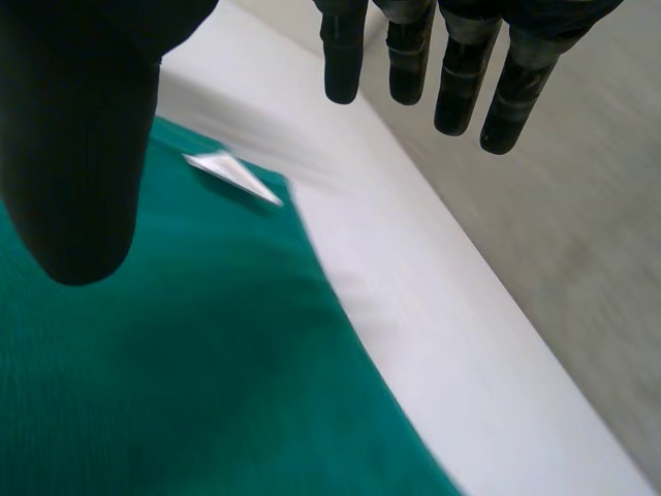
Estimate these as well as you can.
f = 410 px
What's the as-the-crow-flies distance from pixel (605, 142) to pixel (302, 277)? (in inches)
19.6
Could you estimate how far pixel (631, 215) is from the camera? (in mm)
526
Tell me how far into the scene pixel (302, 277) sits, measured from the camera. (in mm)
334
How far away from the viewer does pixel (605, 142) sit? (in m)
0.561
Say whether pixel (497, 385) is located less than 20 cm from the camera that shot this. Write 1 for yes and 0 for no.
0
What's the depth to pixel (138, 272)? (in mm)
242
